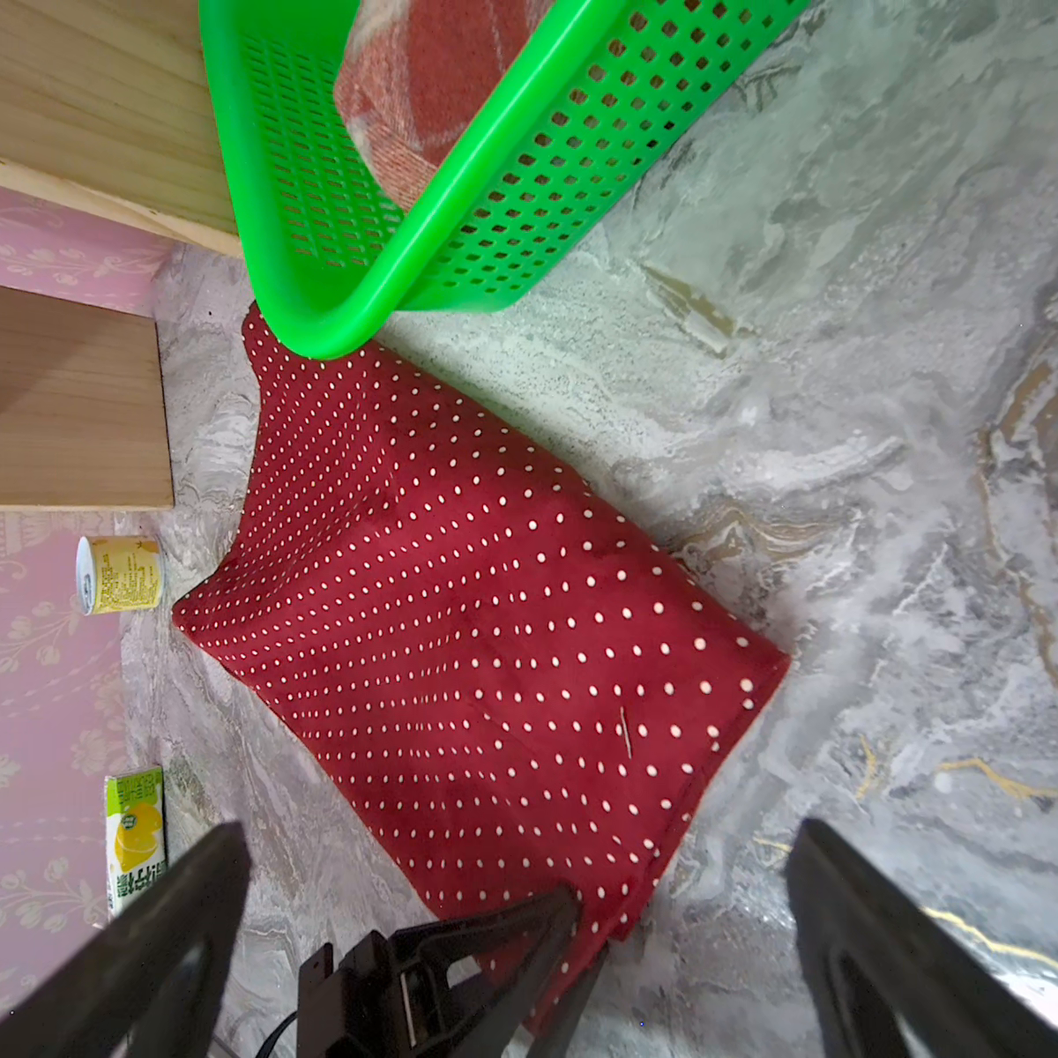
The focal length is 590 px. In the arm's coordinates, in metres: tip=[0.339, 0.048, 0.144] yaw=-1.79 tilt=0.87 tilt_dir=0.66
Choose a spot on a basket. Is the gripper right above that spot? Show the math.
Basket: at (622, 68)
Spot straight below the gripper: (794, 702)
Error right in the picture ≈ -0.020 m
Error up in the picture ≈ 0.171 m
Picture right, in the arm's axes = (cos(yaw), sin(yaw)) = (cos(-1.79), sin(-1.79)) = (-0.217, -0.976)
Picture up, in the arm's axes = (-sin(yaw), cos(yaw)) = (0.976, -0.217)
Move = error right · picture right + error up · picture up = -0.020 · (-0.217, -0.976) + 0.171 · (0.976, -0.217) = (0.171, -0.018) m
New position = tip + move = (0.339, 0.048) + (0.171, -0.018) = (0.510, 0.030) m
Length of the move = √(0.171² + (-0.018)²) = 0.172 m
Lined up (within 0.02 m)? 0.172 ≥ 0.02, so no
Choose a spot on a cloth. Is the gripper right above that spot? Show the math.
Cloth: at (504, 670)
Spot straight below the gripper: (794, 702)
Error right in the picture ≈ -0.115 m
Error up in the picture ≈ -0.003 m
Picture right, in the arm's axes = (cos(yaw), sin(yaw)) = (cos(-1.79), sin(-1.79)) = (-0.217, -0.976)
Picture up, in the arm's axes = (-sin(yaw), cos(yaw)) = (0.976, -0.217)
Move = error right · picture right + error up · picture up = -0.115 · (-0.217, -0.976) + (-0.003) · (0.976, -0.217) = (0.022, 0.113) m
New position = tip + move = (0.339, 0.048) + (0.022, 0.113) = (0.361, 0.161) m
Length of the move = √(0.022² + 0.113²) = 0.115 m
Lined up (within 0.02 m)? 0.115 ≥ 0.02, so no
